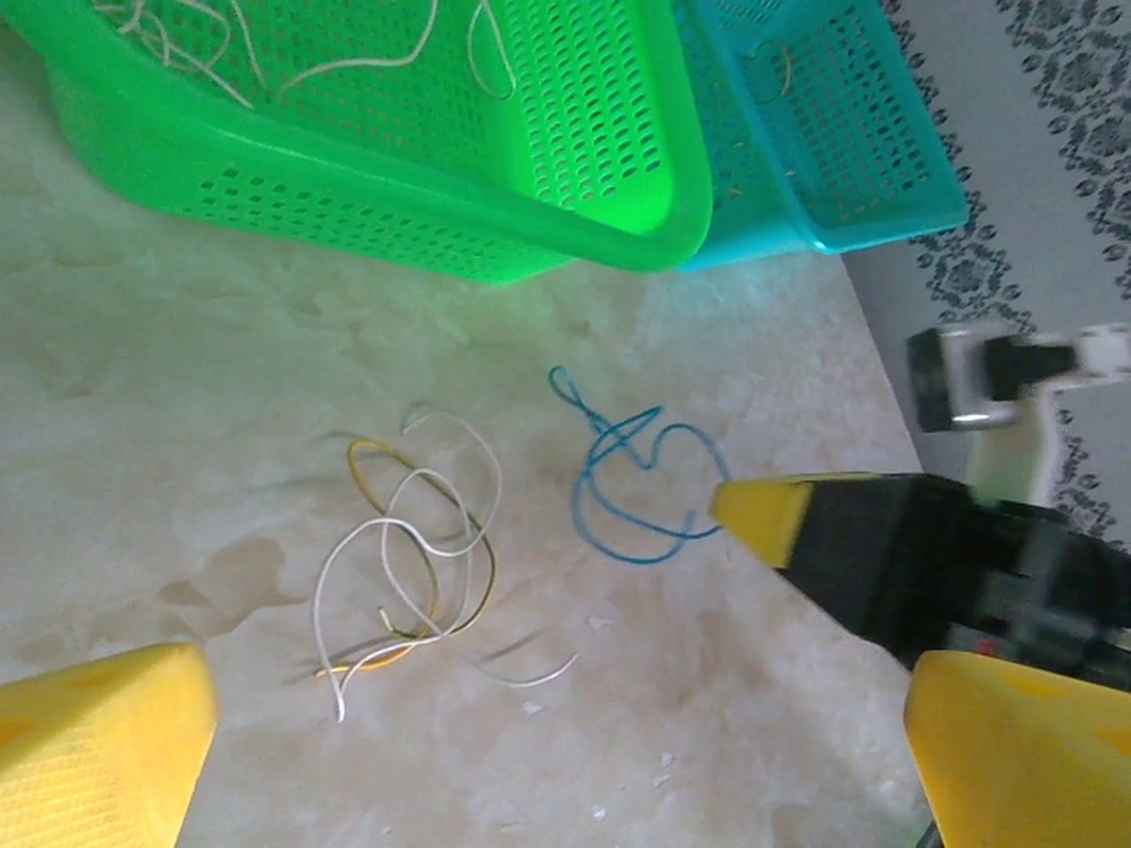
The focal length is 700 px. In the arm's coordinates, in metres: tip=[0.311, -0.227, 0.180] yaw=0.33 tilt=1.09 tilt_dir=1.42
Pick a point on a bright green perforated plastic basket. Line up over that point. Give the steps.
Bright green perforated plastic basket: at (391, 163)
Where the gripper would land: (193, 722)
Offset right in the image ≈ -0.008 m, after correcting for the viewing angle (in raw pixels, the point is right of the landing spot)
Offset up in the image ≈ 0.141 m
Image right, in the arm's axes = (cos(yaw), sin(yaw)) = (cos(0.33), sin(0.33)) = (0.946, 0.324)
Image up, in the arm's axes = (-sin(yaw), cos(yaw)) = (-0.324, 0.946)
Move = offset right · image right + offset up · image up = -0.008 · (0.946, 0.324) + 0.141 · (-0.324, 0.946) = (-0.053, 0.131) m
Goal = tip + move = (0.311, -0.227) + (-0.053, 0.131) = (0.258, -0.096) m
Length of the move = √((-0.053)² + 0.131²) = 0.141 m
Already lined up (within 0.02 m)? 0.141 ≥ 0.02, so no
